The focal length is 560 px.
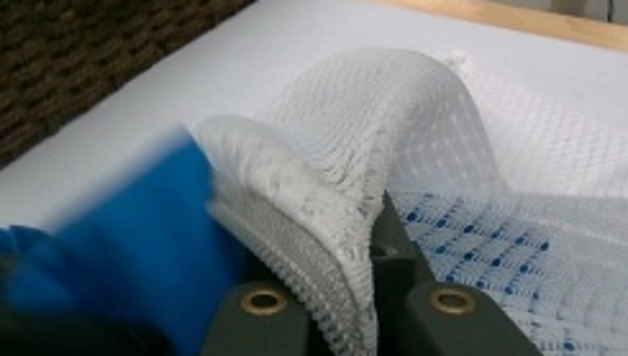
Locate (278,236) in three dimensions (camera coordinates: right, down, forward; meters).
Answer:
(-0.006, 0.009, 0.086)

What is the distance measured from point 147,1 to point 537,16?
0.290 meters

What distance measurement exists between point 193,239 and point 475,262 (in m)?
0.147

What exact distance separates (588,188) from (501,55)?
0.153 meters

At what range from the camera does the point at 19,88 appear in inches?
11.58

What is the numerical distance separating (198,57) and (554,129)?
0.232 m

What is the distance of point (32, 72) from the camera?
298 millimetres

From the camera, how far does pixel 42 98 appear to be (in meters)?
0.308

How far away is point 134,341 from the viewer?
0.087 m

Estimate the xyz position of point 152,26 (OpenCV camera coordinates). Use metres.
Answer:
(-0.106, -0.099, 0.364)

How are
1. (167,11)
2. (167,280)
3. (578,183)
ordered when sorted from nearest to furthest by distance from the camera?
(167,280) < (578,183) < (167,11)

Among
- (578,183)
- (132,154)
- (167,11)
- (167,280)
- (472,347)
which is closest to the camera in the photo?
(472,347)

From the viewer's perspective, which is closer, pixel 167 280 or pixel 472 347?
pixel 472 347

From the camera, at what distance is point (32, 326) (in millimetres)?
80

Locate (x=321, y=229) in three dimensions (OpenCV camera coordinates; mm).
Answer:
(1, 8, 86)

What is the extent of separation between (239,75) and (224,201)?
280 millimetres

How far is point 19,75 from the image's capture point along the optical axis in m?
0.292

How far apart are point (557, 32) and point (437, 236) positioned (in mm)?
263

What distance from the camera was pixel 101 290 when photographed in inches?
3.64

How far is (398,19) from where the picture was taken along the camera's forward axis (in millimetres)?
420

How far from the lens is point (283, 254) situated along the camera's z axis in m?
0.083

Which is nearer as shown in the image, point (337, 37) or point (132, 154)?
point (132, 154)
